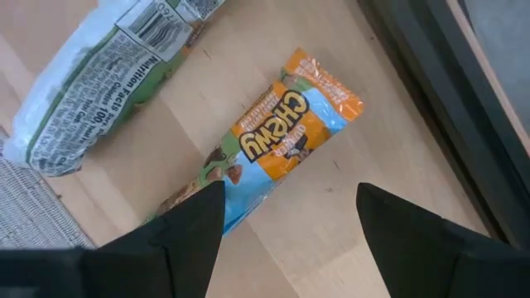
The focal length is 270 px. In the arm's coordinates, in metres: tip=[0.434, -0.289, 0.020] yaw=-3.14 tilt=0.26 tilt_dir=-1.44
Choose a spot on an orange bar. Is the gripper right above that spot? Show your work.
Orange bar: pixel (285, 136)
Spot straight below the gripper: (288, 182)
Error right in the image ≈ -0.003 m
Error up in the image ≈ 0.023 m
Image right, in the arm's axes = (cos(yaw), sin(yaw)) = (cos(-3.14), sin(-3.14)) = (-1.000, -0.002)
Image up, in the arm's axes = (-sin(yaw), cos(yaw)) = (0.002, -1.000)
Move = error right × image right + error up × image up = -0.003 × (-1.000, -0.002) + 0.023 × (0.002, -1.000) = (0.003, -0.023) m
Target = tip + move = (0.434, -0.289) + (0.003, -0.023) = (0.437, -0.312) m
Distance to move = √(0.003² + (-0.023)²) = 0.023 m
Lined up (within 0.02 m)? 0.023 ≥ 0.02, so no
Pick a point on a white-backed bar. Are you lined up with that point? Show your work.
White-backed bar: pixel (98, 83)
Spot straight below the gripper: (288, 182)
Error right in the image ≈ -0.075 m
Error up in the image ≈ 0.043 m
Image right, in the arm's axes = (cos(yaw), sin(yaw)) = (cos(-3.14), sin(-3.14)) = (-1.000, -0.002)
Image up, in the arm's axes = (-sin(yaw), cos(yaw)) = (0.002, -1.000)
Move = error right × image right + error up × image up = -0.075 × (-1.000, -0.002) + 0.043 × (0.002, -1.000) = (0.075, -0.043) m
Target = tip + move = (0.434, -0.289) + (0.075, -0.043) = (0.509, -0.332) m
Distance to move = √(0.075² + (-0.043)²) = 0.086 m
Lined up (within 0.02 m)? 0.086 ≥ 0.02, so no
